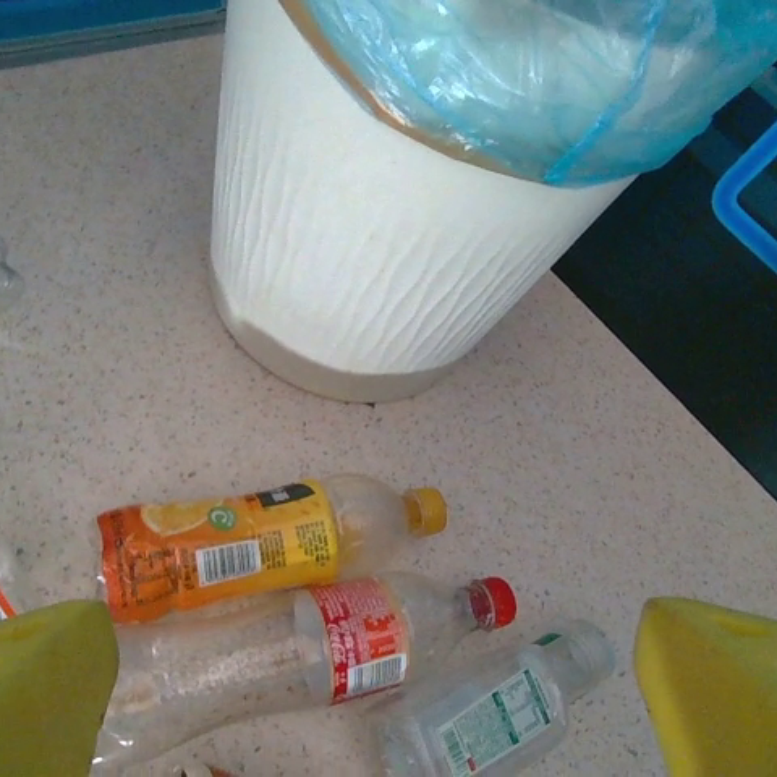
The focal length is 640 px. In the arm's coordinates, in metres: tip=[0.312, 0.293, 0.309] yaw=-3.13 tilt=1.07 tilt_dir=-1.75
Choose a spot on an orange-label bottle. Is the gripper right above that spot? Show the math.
Orange-label bottle: at (250, 543)
Spot straight below the gripper: (189, 757)
Error right in the picture: about 0.013 m
Error up in the picture: about 0.097 m
Picture right, in the arm's axes = (cos(yaw), sin(yaw)) = (cos(-3.13), sin(-3.13)) = (-1.000, -0.012)
Picture up, in the arm's axes = (-sin(yaw), cos(yaw)) = (0.012, -1.000)
Move = error right * picture right + error up * picture up = 0.013 * (-1.000, -0.012) + 0.097 * (0.012, -1.000) = (-0.012, -0.097) m
New position = tip + move = (0.312, 0.293) + (-0.012, -0.097) = (0.300, 0.196) m
Length of the move = sqrt((-0.012)^2 + (-0.097)^2) = 0.098 m
Lined up (within 0.02 m)? 0.098 >= 0.02, so no
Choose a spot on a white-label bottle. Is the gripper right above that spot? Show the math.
White-label bottle: at (492, 713)
Spot straight below the gripper: (189, 757)
Error right in the picture: about 0.145 m
Error up in the picture: about 0.018 m
Picture right, in the arm's axes = (cos(yaw), sin(yaw)) = (cos(-3.13), sin(-3.13)) = (-1.000, -0.012)
Picture up, in the arm's axes = (-sin(yaw), cos(yaw)) = (0.012, -1.000)
Move = error right * picture right + error up * picture up = 0.145 * (-1.000, -0.012) + 0.018 * (0.012, -1.000) = (-0.145, -0.020) m
New position = tip + move = (0.312, 0.293) + (-0.145, -0.020) = (0.167, 0.273) m
Length of the move = sqrt((-0.145)^2 + (-0.020)^2) = 0.146 m
Lined up (within 0.02 m)? 0.146 >= 0.02, so no
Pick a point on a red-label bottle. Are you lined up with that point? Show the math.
Red-label bottle: at (355, 641)
Spot straight below the gripper: (189, 757)
Error right in the picture: about 0.072 m
Error up in the picture: about 0.049 m
Picture right, in the arm's axes = (cos(yaw), sin(yaw)) = (cos(-3.13), sin(-3.13)) = (-1.000, -0.012)
Picture up, in the arm's axes = (-sin(yaw), cos(yaw)) = (0.012, -1.000)
Move = error right * picture right + error up * picture up = 0.072 * (-1.000, -0.012) + 0.049 * (0.012, -1.000) = (-0.071, -0.050) m
New position = tip + move = (0.312, 0.293) + (-0.071, -0.050) = (0.241, 0.243) m
Length of the move = sqrt((-0.071)^2 + (-0.050)^2) = 0.087 m
Lined up (within 0.02 m)? 0.087 >= 0.02, so no
